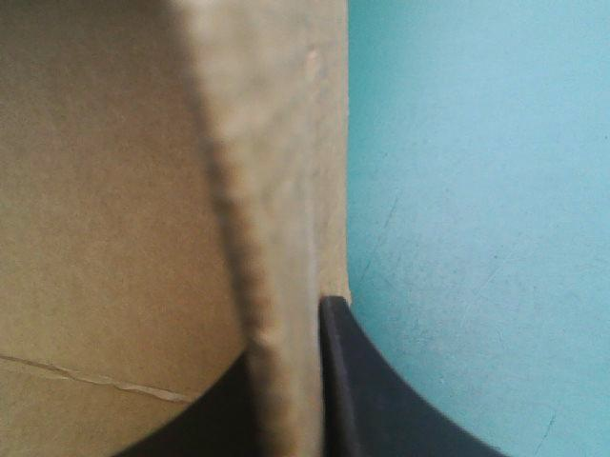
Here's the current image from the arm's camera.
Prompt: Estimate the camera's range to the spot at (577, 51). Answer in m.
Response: Approx. 0.375 m.

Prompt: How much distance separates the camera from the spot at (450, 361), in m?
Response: Approx. 0.319 m.

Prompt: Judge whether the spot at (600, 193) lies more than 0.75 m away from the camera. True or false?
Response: False.

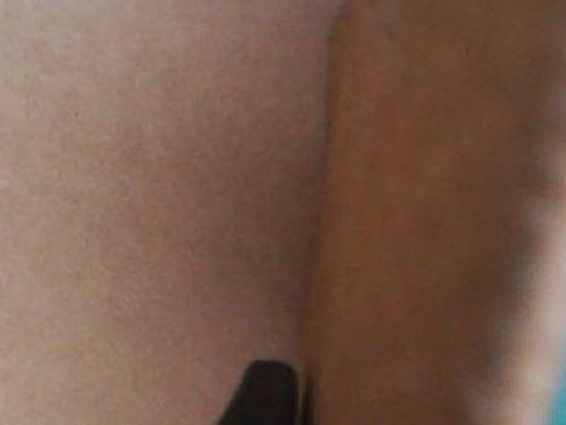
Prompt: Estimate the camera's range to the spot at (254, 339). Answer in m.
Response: Approx. 0.175 m.

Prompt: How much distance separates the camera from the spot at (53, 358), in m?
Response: Approx. 0.181 m.

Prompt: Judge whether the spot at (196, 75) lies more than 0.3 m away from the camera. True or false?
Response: False.

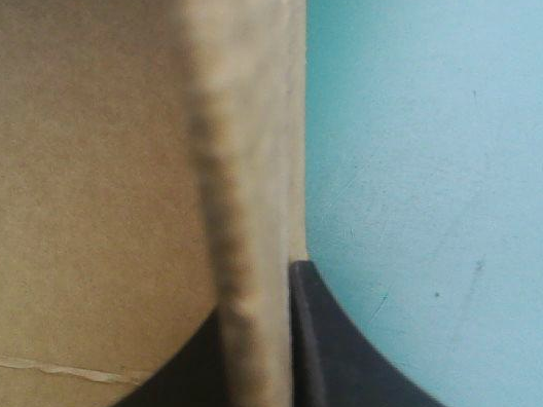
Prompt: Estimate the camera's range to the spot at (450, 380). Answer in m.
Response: Approx. 0.365 m.

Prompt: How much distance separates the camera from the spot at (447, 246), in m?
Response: Approx. 0.390 m.

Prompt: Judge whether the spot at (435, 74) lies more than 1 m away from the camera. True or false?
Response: False.

